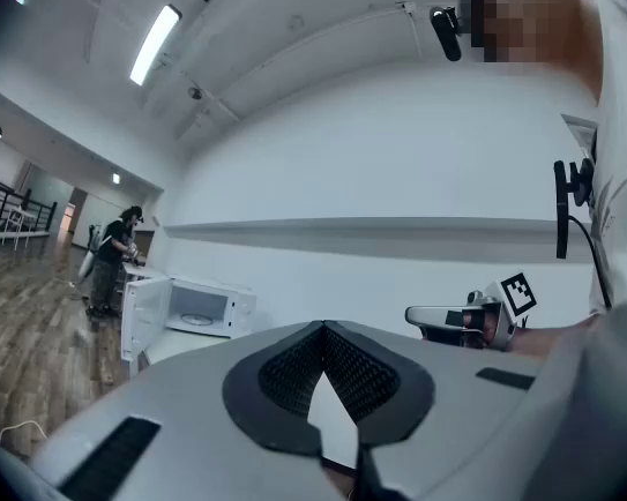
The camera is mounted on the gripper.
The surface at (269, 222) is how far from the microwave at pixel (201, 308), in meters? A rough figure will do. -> 0.71 meters
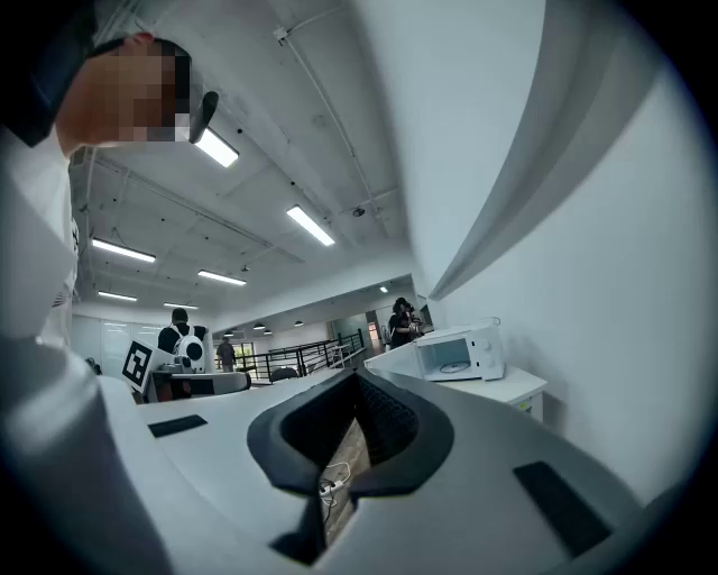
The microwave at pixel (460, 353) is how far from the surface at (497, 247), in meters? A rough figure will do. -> 0.67 meters
